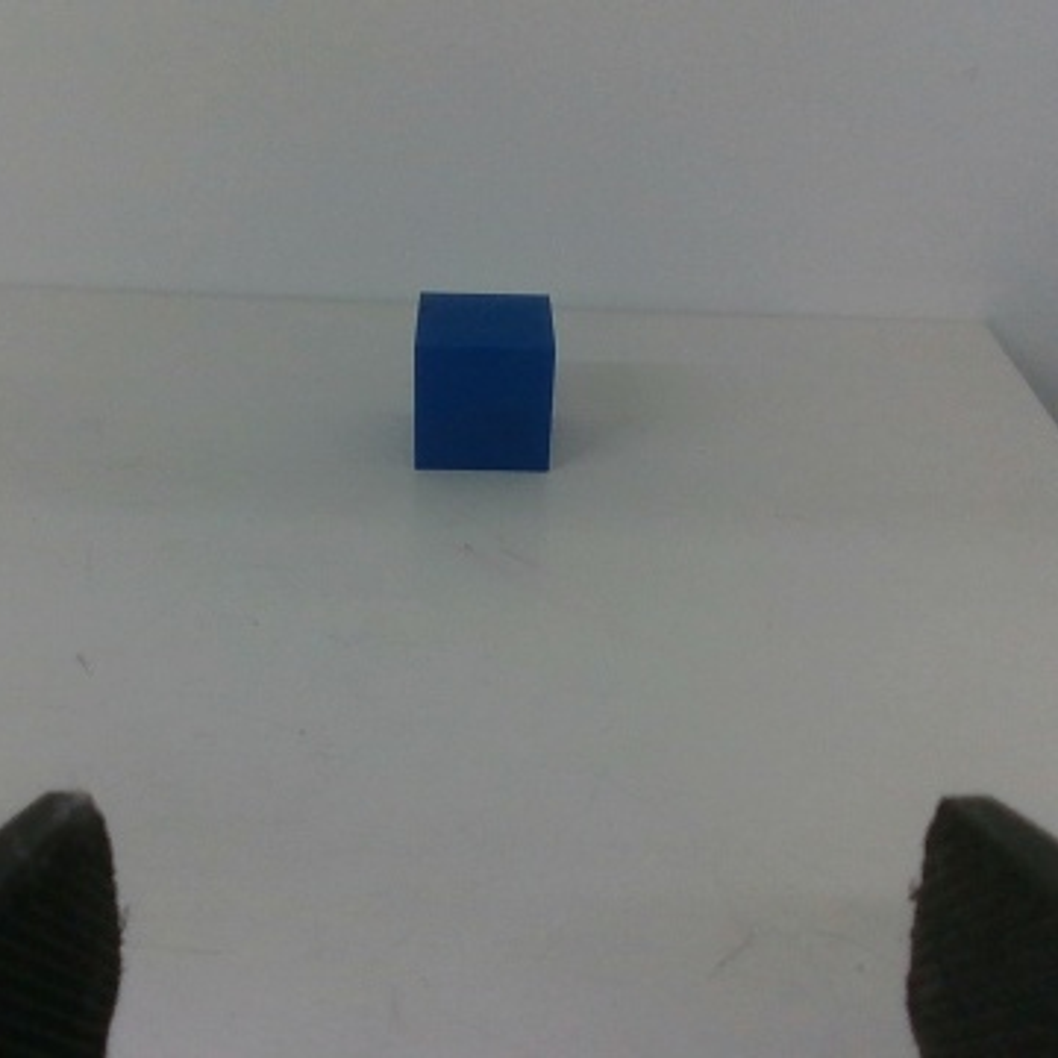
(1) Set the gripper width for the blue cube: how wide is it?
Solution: 49mm.
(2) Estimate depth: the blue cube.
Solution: 477mm.
